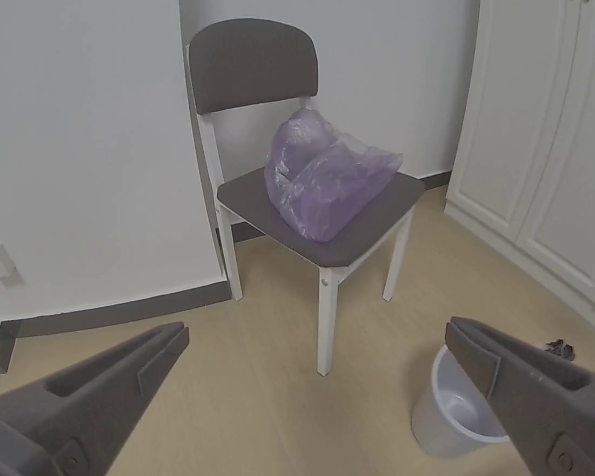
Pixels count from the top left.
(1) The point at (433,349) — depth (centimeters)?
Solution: about 75.0 centimeters
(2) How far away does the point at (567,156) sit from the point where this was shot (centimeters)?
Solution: about 64.1 centimeters
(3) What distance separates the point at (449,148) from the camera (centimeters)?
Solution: about 134.9 centimeters
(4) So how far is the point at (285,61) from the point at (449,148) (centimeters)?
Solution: about 113.9 centimeters
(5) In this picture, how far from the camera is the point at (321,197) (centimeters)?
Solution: about 45.1 centimeters
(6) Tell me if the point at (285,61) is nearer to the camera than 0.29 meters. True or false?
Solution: false
